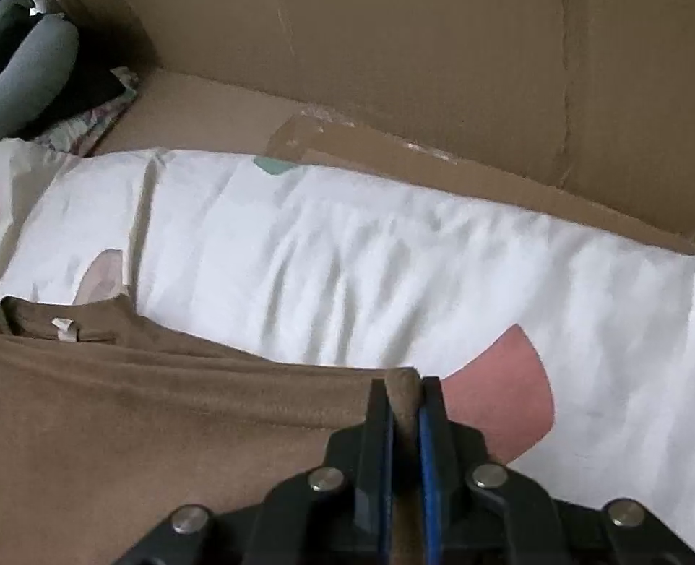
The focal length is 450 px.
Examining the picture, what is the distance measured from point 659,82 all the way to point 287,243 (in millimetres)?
210

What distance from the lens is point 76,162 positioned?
1.404 ft

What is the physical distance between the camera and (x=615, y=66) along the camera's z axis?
0.476 feet

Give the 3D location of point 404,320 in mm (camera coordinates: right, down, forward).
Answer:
(27, 18, 208)

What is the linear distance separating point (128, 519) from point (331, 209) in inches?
7.66

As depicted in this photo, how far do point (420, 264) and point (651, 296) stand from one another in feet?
0.375

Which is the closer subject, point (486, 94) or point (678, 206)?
point (678, 206)

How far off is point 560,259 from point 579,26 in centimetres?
10.8

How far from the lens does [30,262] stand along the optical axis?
35.7cm

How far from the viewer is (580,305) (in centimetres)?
17.6

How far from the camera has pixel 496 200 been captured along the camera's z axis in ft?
0.782

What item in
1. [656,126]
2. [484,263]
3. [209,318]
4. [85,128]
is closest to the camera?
[656,126]

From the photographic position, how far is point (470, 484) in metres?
0.069

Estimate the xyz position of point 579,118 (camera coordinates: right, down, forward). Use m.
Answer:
(0.110, -0.080, 0.181)

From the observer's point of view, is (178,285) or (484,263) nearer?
(484,263)

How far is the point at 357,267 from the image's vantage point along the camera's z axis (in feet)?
0.762

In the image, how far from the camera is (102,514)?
13.7 centimetres

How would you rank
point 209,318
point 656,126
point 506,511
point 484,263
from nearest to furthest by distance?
point 506,511 < point 656,126 < point 484,263 < point 209,318

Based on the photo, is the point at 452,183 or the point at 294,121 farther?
the point at 294,121

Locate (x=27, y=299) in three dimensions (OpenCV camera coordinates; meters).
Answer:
(-0.297, 0.018, 0.329)

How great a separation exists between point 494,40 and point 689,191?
121 mm

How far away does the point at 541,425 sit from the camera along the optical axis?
161 millimetres

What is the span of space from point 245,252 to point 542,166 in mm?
182
